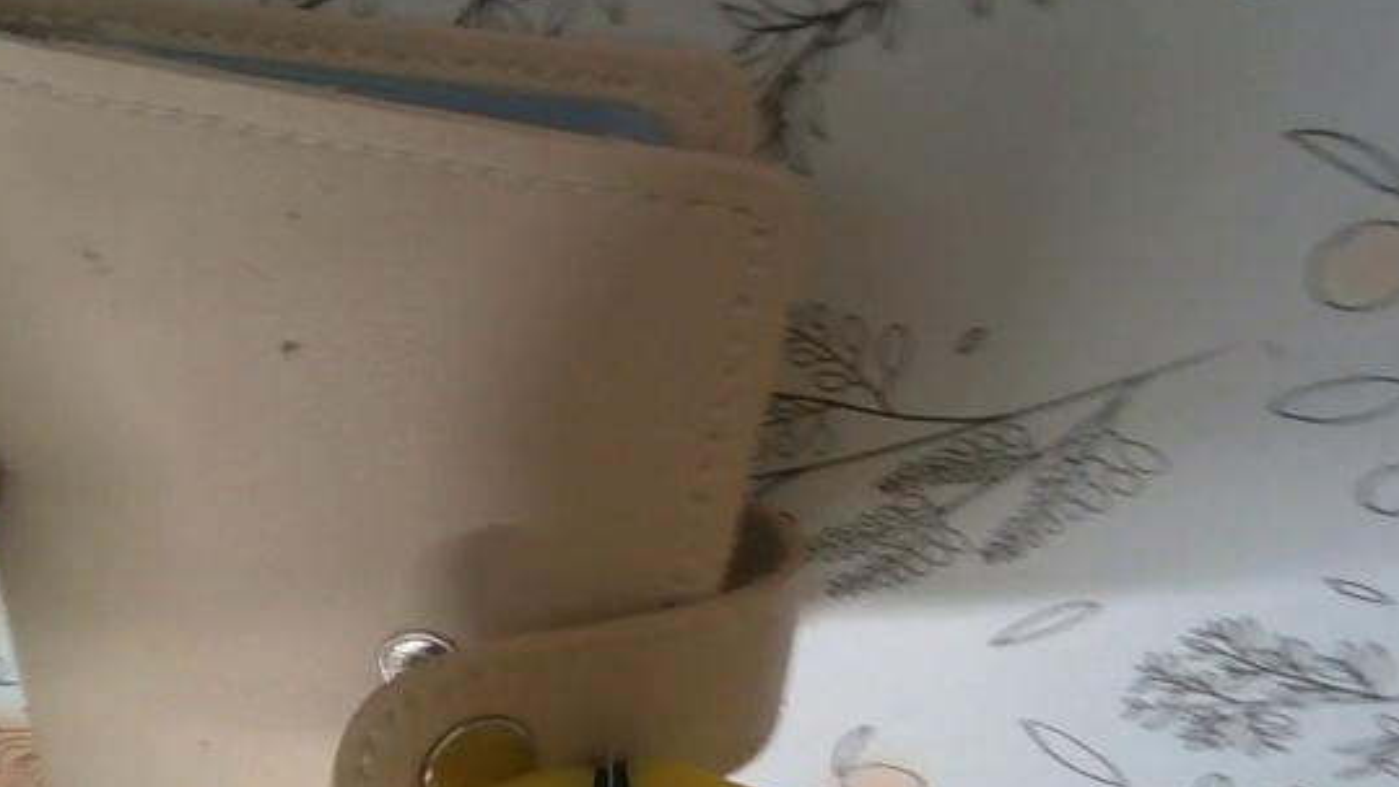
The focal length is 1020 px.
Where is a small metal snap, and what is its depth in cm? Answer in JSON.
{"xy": [476, 759], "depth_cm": 8.7}
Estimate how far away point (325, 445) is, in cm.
8.4
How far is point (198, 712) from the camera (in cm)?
10.1
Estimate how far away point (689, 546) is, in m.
0.086
